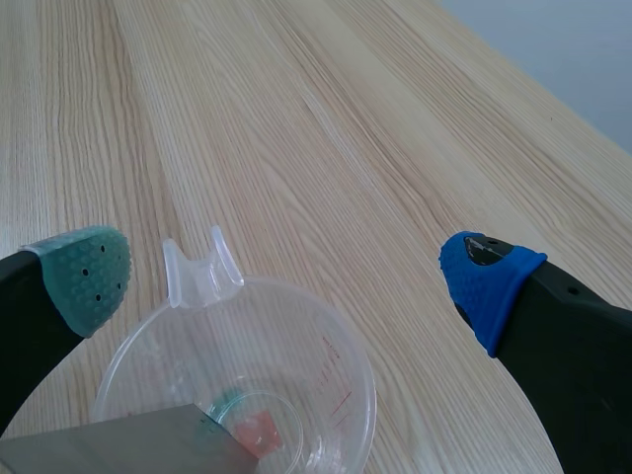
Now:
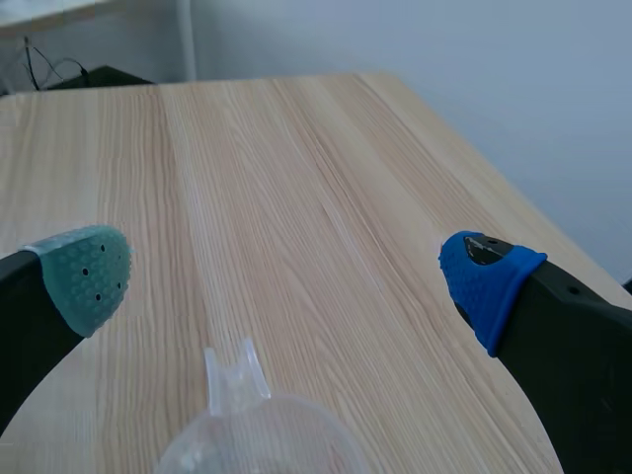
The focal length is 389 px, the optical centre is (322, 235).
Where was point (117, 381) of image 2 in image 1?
hidden
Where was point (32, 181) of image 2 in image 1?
out of view
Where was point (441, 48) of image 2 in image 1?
out of view
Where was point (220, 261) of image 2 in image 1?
[190, 164]
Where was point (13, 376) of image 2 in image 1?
on the gripper
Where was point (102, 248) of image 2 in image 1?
on the gripper
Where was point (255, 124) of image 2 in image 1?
[222, 20]
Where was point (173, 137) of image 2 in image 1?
[127, 38]
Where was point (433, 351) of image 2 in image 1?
[435, 242]
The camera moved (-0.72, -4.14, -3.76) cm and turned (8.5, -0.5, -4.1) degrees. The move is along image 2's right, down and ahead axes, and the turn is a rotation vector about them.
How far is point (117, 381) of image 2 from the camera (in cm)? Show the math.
Same point in image 1: hidden, so can't triangulate
Depth by eye ~ 26.8 cm
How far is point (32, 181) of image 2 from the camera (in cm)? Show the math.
Same point in image 1: out of view, so can't triangulate
Depth by eye ~ 39.8 cm
